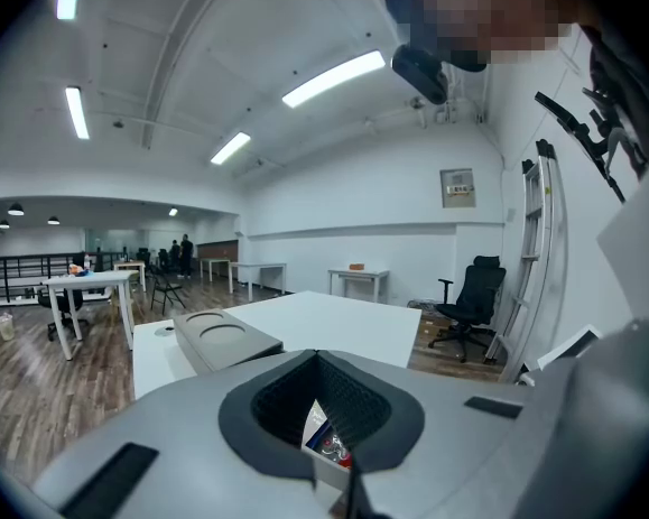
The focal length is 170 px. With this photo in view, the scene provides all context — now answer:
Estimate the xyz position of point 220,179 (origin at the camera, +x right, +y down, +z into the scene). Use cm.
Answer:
(-271.0, -213.7, 380.4)

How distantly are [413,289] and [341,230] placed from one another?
5.027 feet

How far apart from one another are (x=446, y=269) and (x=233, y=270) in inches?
216.22

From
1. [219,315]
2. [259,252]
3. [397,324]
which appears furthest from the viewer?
[259,252]

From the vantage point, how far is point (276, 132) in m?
2.71

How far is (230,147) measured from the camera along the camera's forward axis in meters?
2.33

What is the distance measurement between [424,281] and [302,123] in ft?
10.65

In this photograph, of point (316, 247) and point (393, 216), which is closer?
point (393, 216)

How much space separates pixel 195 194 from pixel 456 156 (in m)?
5.17

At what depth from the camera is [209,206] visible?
12.007 feet

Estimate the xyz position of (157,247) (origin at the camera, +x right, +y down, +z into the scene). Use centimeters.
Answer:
(-558.3, -48.7, 423.0)

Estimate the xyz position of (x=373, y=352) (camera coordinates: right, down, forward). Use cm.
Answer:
(10.8, 19.9, 32.9)

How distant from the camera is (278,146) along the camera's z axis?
3103mm

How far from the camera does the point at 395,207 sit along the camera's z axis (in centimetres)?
239.7

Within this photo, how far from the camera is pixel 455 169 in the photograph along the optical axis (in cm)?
188.5

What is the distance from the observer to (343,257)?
9.789 feet

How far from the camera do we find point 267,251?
4.11 metres

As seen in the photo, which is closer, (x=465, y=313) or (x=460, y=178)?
(x=465, y=313)

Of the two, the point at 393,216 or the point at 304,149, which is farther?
the point at 304,149

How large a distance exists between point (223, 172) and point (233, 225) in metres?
1.62

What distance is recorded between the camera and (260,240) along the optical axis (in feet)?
13.92

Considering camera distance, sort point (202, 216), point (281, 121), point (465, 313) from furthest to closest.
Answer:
point (202, 216) → point (281, 121) → point (465, 313)

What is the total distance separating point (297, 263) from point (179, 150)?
380.9cm
